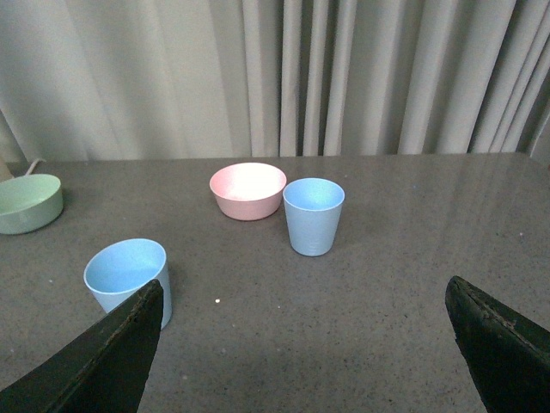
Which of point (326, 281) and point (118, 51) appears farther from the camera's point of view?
point (118, 51)

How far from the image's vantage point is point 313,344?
0.339 metres

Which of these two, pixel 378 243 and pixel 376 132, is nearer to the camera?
pixel 378 243

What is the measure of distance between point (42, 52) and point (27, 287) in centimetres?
43.8

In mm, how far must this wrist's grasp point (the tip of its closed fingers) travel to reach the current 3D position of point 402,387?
265

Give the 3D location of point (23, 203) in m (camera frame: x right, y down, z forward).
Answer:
(-0.415, -0.012, 0.559)

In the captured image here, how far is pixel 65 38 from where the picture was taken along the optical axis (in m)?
0.585

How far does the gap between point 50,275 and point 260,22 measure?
481 millimetres

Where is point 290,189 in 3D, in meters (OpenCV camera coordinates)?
(0.019, -0.027, 0.444)

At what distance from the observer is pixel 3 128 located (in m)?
0.688

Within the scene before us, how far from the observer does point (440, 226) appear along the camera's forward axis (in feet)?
1.630

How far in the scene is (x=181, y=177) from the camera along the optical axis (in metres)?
0.636

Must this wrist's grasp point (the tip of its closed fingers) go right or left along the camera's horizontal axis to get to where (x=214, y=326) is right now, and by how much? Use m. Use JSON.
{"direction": "left", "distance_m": 0.072}

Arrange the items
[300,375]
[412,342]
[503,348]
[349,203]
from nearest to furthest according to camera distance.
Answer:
1. [503,348]
2. [300,375]
3. [412,342]
4. [349,203]

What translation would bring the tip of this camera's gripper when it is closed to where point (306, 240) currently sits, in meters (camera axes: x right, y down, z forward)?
(0.031, 0.015, 0.329)

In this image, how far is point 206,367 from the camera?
0.320 metres

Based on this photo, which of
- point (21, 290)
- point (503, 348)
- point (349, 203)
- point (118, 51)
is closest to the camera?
point (503, 348)

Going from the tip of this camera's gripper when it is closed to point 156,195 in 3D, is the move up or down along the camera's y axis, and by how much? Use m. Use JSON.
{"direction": "up", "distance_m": 0.048}

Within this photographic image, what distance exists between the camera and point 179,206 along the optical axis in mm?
555

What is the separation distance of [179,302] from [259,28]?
441 mm

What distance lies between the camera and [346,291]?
396 millimetres

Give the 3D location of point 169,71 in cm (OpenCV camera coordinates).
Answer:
(-19.1, -25.1, 61.7)

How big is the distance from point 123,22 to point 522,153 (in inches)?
31.70

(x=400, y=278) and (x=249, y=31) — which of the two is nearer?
(x=400, y=278)

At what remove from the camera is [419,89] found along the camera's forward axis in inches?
24.95

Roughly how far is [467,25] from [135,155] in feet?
2.195

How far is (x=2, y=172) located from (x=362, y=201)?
620 millimetres
